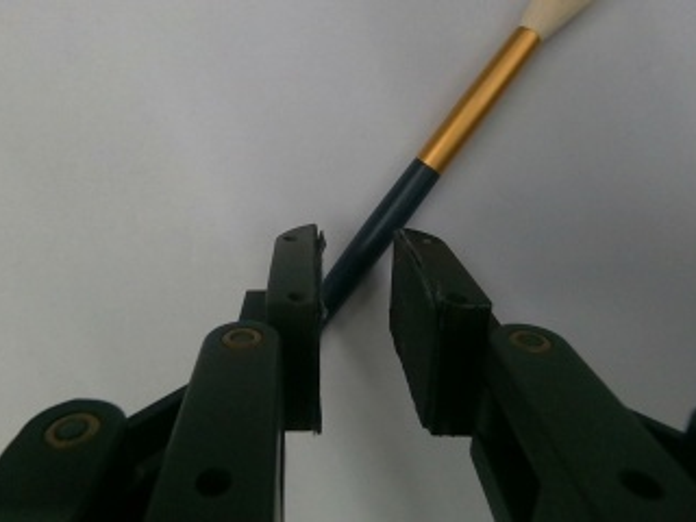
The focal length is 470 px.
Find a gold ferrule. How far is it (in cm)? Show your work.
Pixel: (473, 105)
Edge pixels: (429, 164), (530, 30)
Span in pixels = √((530 - 429)² + (164 - 30)²) = 168 px
Real span ≈ 3.7 cm
Depth = focal length · real span / span in pixels = 470 · 3.7 / 168 = 10.4 cm
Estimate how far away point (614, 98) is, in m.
0.109
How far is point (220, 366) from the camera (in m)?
0.064
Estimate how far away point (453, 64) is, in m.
0.115
